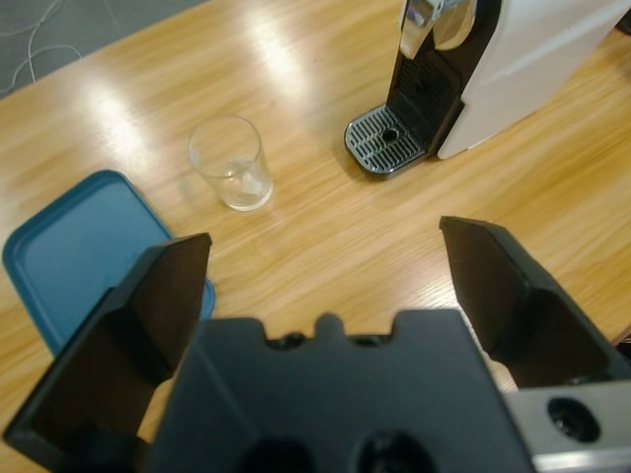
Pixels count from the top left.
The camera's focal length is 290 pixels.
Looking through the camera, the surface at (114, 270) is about 13.0 inches away.
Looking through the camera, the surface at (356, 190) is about 13.8 inches away.
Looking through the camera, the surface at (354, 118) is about 13.7 inches away.
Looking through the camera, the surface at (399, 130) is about 13.5 inches away.
